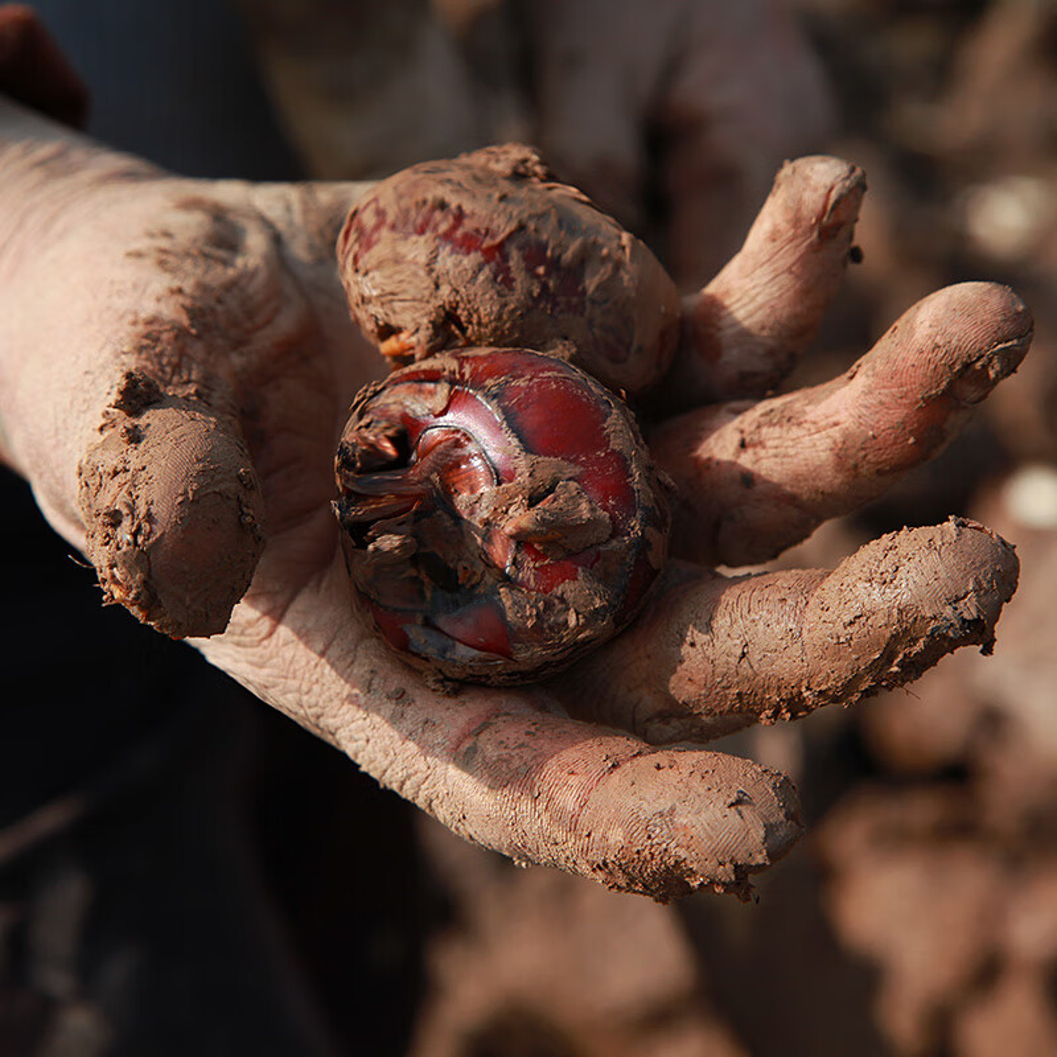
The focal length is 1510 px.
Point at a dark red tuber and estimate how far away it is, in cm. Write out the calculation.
Position in the image: (505, 268)
Opposite edges: (346, 226), (677, 316)
Apparent size = sqrt((677 - 346)^2 + (316 - 226)^2) = 343 px
Physical size ≈ 4.0 cm
Depth = focal length * physical size / apparent size = 1510 * 4.0 / 343 = 17.6 cm
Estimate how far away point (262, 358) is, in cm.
18.4
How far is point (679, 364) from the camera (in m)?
0.196
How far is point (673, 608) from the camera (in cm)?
17.0
